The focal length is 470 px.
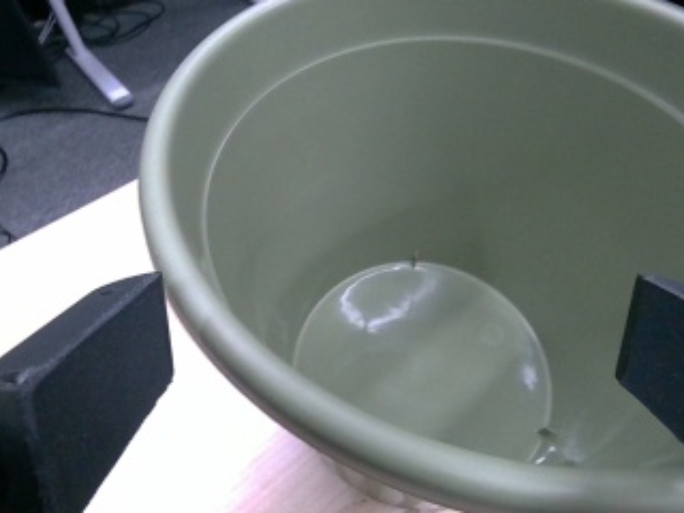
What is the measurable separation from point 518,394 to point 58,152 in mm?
1605

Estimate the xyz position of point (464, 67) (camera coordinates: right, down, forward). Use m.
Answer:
(0.055, -0.084, 0.205)

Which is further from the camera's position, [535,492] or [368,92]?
[368,92]

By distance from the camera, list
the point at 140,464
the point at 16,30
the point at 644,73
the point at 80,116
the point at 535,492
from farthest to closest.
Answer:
the point at 80,116 > the point at 16,30 > the point at 140,464 > the point at 644,73 > the point at 535,492

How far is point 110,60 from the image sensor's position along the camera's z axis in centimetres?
170.8

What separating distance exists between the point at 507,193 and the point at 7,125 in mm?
1793

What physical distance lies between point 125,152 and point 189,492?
4.543 feet

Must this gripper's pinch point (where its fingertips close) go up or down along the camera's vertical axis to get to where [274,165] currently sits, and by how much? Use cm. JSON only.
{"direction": "up", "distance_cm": 4.5}

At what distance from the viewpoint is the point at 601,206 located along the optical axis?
20.0 cm

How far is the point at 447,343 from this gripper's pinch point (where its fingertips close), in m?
0.117

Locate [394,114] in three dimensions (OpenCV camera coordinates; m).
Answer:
(0.024, -0.065, 0.211)

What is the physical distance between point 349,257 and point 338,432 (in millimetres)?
148

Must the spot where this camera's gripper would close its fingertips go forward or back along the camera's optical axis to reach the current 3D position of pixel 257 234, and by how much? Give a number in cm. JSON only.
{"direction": "forward", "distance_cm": 7.6}

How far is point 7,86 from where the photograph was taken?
164.4 cm

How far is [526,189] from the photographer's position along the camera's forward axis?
215 mm

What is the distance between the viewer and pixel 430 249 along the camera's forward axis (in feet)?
0.773

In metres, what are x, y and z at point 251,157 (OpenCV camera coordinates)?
(-0.035, -0.039, 0.183)

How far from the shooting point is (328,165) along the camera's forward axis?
8.21 inches

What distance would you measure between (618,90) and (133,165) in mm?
1433

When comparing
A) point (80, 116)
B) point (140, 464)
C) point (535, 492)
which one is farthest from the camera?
point (80, 116)

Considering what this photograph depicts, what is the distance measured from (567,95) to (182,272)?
180 millimetres

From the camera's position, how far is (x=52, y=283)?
1.136 ft

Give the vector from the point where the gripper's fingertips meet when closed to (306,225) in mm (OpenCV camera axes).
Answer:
(-28, -21, 97)

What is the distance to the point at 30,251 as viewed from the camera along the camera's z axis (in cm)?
36.4

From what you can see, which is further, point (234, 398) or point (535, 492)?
point (234, 398)

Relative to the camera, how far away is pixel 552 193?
211mm

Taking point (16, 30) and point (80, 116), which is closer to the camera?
point (16, 30)
